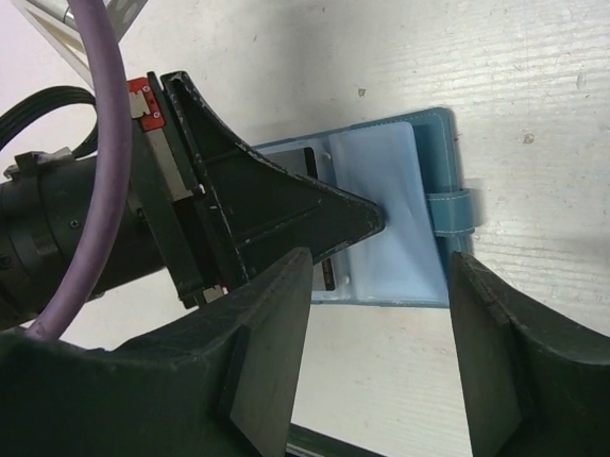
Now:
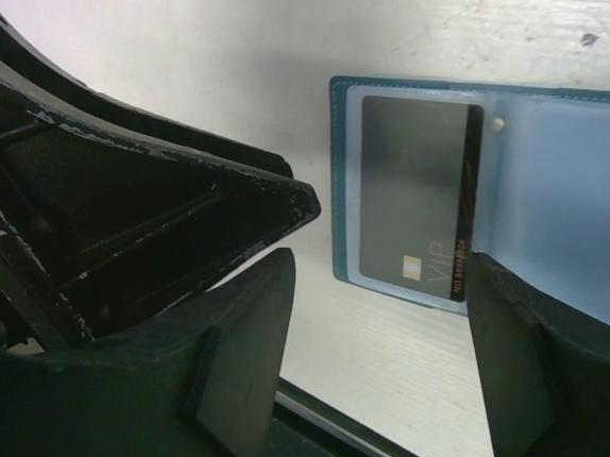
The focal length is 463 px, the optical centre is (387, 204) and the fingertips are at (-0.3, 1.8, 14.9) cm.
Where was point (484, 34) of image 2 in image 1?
[308, 103]
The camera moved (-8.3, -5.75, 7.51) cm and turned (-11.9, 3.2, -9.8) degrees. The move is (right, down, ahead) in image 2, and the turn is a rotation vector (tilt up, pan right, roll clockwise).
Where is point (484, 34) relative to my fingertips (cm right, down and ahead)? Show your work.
Same point in image 1: (308, 103)
Lens distortion: small
With the camera's turn undone = (308, 103) rotated by (11.9, -3.2, 9.8) degrees = (303, -21)
Shift in x = 303 - 484 = -181 px
Pixels from centre = 303 - 387 = -84 px
Depth = (focal length · move right - pixels from centre · move ahead) / shift = (463 · (-8.3) - (-84) · 7.51) / (-181) = (-3842.9 - (-630.84)) / (-181) = -3212.06 / (-181) = 17.7 cm
Right of the camera = (x - centre x) · depth / focal length = (484 - 387) · 17.7 / 463 = 3.7 cm
Down from the camera = (y - centre y) · depth / focal length = (34 - 204) · 17.7 / 463 = -6.5 cm
From the fingertips = (right, down, depth) - fingertips = (3.7, -6.5, 17.7) - (-0.3, 1.8, 14.9) = (4.0, -8.3, 2.8) cm
Would the fingertips close on that exact spot? no
